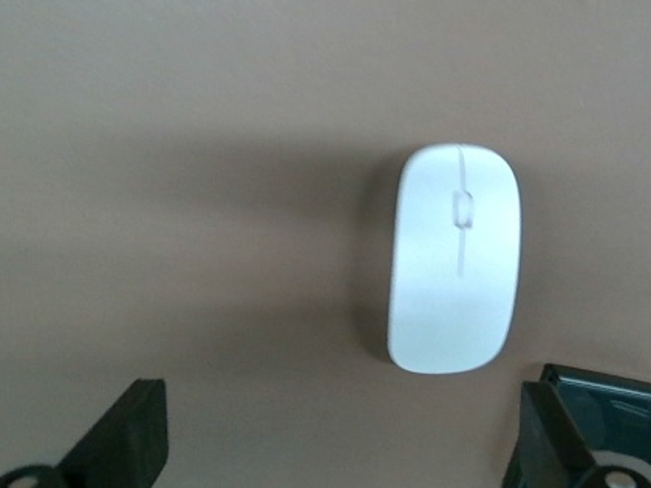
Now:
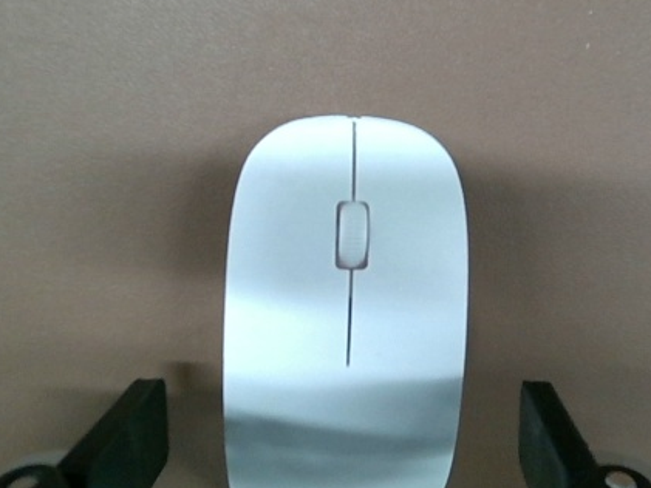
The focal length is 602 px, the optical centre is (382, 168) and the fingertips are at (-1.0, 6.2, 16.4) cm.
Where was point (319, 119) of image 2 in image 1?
[441, 146]
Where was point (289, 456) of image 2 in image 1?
[426, 327]
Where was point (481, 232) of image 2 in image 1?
[524, 206]
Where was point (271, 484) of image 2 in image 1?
[415, 344]
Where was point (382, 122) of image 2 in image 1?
[473, 148]
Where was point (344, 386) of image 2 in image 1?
[456, 287]
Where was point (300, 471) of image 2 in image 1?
[431, 336]
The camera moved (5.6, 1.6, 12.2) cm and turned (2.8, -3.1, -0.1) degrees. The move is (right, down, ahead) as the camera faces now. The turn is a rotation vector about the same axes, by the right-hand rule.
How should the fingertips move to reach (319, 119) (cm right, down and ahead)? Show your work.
Match in image 1: (441, 146)
Lens distortion: small
With the camera's turn undone = (441, 146) rotated by (-2.8, 3.1, 0.1) degrees = (474, 176)
Shift in x = 474 − 319 = 155 px
Pixels from centre = 474 − 382 = 92 px
Depth = (focal length × move right − pixels from centre × move ahead) ÷ shift = (602 × 5.6 − 92 × 12.2) ÷ 155 = (3371.2 − 1122.4) ÷ 155 = 2248.8 ÷ 155 = 14.5 cm
Right of the camera = (x − centre x) × depth ÷ focal length = (319 − 382) × 14.5 ÷ 602 = -1.5 cm
Down from the camera = (y − centre y) × depth ÷ focal length = (119 − 168) × 14.5 ÷ 602 = -1.2 cm
Offset = (right, down, depth) − fingertips = (-1.5, -1.2, 14.5) − (-1.0, 6.2, 16.4) = (-0.5, -7.4, -1.9) cm
Would the fingertips close on that exact spot? no
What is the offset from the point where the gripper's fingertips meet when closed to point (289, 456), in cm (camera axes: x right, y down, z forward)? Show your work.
Match in image 1: (426, 327)
Lens distortion: small
With the camera's turn undone = (426, 327) rotated by (-2.8, 3.1, 0.1) degrees = (459, 360)
Shift in x = 459 − 289 = 170 px
Pixels from centre = 459 − 382 = 77 px
Depth = (focal length × move right − pixels from centre × move ahead) ÷ shift = (602 × 5.6 − 77 × 12.2) ÷ 170 = (3371.2 − 939.4) ÷ 170 = 2431.8 ÷ 170 = 14.3 cm
Right of the camera = (x − centre x) × depth ÷ focal length = (289 − 382) × 14.3 ÷ 602 = -2.2 cm
Down from the camera = (y − centre y) × depth ÷ focal length = (456 − 168) × 14.3 ÷ 602 = 6.8 cm
Offset = (right, down, depth) − fingertips = (-2.2, 6.8, 14.3) − (-1.0, 6.2, 16.4) = (-1.2, 0.6, -2.1) cm
Would the fingertips close on that exact spot? yes
